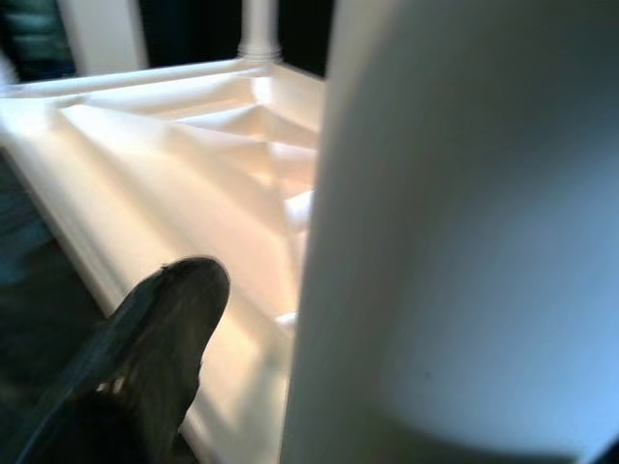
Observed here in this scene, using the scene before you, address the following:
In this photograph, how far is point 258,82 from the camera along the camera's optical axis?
463mm

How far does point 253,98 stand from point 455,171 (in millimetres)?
426

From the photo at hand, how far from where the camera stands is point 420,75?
6.6 cm

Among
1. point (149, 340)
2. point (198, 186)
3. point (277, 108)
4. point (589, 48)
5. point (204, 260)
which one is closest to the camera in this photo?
point (589, 48)

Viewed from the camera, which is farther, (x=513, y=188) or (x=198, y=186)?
(x=198, y=186)

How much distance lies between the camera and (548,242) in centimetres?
3.9

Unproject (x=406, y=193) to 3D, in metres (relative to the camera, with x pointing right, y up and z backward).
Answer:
(0.012, 0.004, -0.047)

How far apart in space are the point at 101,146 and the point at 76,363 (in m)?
0.27

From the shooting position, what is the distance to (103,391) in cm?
5.6

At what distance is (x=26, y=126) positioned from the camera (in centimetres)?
29.3

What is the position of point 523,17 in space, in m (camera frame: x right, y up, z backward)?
(0.020, 0.019, -0.036)

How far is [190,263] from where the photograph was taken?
0.09 meters

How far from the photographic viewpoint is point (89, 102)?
357 millimetres

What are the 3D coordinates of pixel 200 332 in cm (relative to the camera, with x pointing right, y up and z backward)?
(-2.3, -2.2, -8.3)

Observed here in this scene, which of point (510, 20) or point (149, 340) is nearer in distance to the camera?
point (510, 20)

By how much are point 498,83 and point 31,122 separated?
357mm

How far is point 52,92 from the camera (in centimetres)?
35.1

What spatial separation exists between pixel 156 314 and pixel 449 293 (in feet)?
0.16

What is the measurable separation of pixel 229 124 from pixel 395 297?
0.34 metres

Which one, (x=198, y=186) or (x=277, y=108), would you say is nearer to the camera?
(x=198, y=186)

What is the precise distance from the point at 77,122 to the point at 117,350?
32.1cm

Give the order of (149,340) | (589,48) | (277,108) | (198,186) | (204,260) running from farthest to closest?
(277,108) > (198,186) > (204,260) > (149,340) > (589,48)

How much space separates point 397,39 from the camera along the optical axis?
0.228ft
